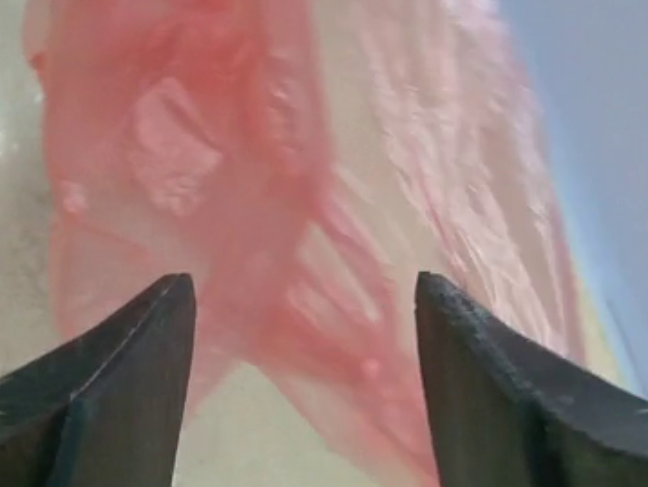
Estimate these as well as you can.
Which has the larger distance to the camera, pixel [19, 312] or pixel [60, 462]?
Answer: pixel [19, 312]
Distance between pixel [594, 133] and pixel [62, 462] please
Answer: ~59.1 cm
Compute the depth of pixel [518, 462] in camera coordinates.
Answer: ~8.1 cm
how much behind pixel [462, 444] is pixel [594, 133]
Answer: ~48.6 cm
